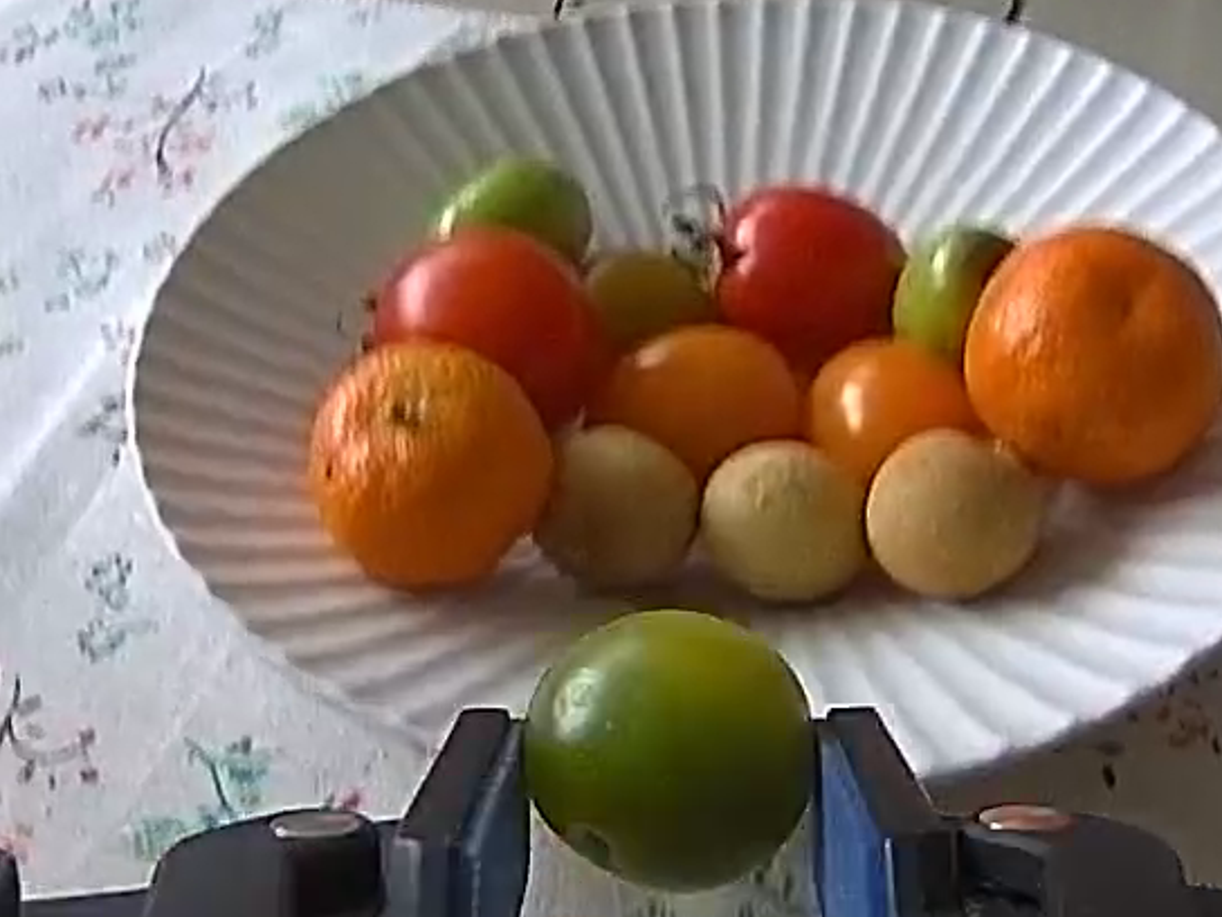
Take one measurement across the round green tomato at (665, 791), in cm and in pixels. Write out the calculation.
Physical size: about 2.3 cm
Edges: (658, 891), (679, 613)
Size in the image = sqrt((679 - 658)^2 + (891 - 613)^2) = 279 px
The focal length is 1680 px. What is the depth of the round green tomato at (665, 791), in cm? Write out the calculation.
Depth = focal length * physical size / size in the image = 1680 * 2.3 / 279 = 13.8 cm
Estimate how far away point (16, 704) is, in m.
0.273
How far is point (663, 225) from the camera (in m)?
0.336
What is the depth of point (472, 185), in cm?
31.0
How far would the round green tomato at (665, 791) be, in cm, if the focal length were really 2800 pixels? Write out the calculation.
Depth = focal length * physical size / size in the image = 2800 * 2.3 / 279 = 23.1 cm
